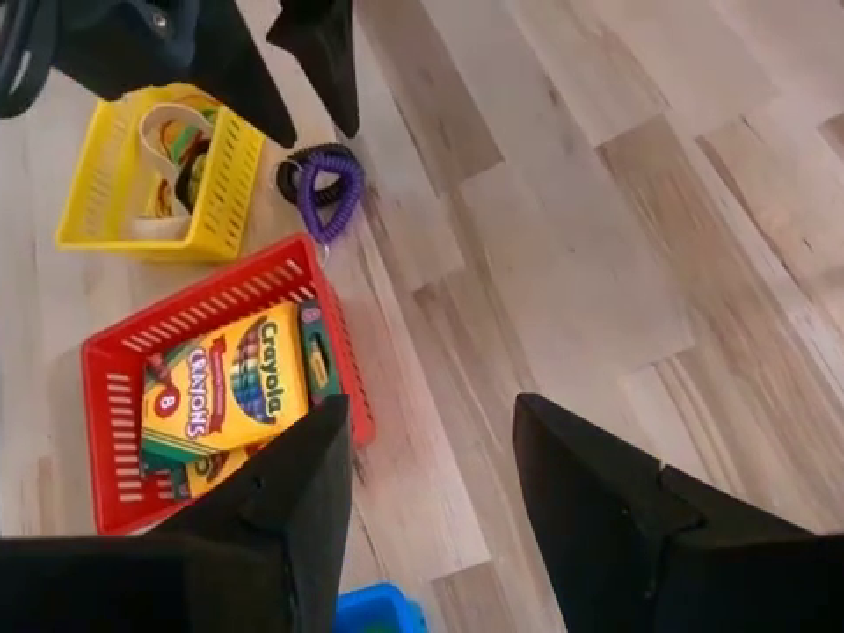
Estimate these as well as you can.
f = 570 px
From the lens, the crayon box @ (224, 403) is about 296 mm away.
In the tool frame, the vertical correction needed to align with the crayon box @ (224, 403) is 89 mm down.
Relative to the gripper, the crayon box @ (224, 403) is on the left.
